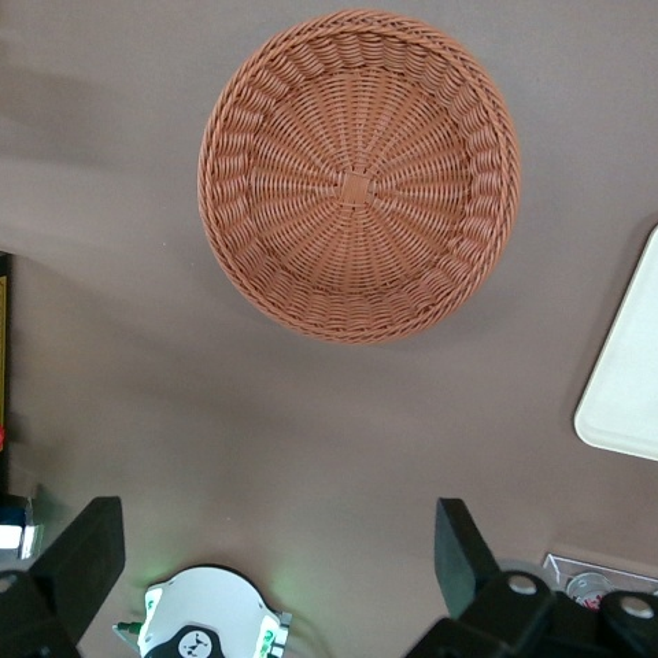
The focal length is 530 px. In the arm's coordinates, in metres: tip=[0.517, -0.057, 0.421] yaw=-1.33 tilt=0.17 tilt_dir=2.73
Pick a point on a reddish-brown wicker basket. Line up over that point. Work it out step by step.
Reddish-brown wicker basket: at (361, 167)
Spot straight below the gripper: (349, 269)
Offset right in the picture ≈ 0.012 m
Offset up in the picture ≈ 0.100 m
Picture right, in the arm's axes = (cos(yaw), sin(yaw)) = (cos(-1.33), sin(-1.33)) = (0.238, -0.971)
Picture up, in the arm's axes = (-sin(yaw), cos(yaw)) = (0.971, 0.238)
Move = offset right × picture right + offset up × picture up = 0.012 × (0.238, -0.971) + 0.100 × (0.971, 0.238) = (0.100, 0.012) m
Goal = tip + move = (0.517, -0.057) + (0.100, 0.012) = (0.617, -0.045) m
Distance to move = √(0.100² + 0.012²) = 0.101 m
Lined up to begin with (within 0.02 m)? 0.101 ≥ 0.02, so no
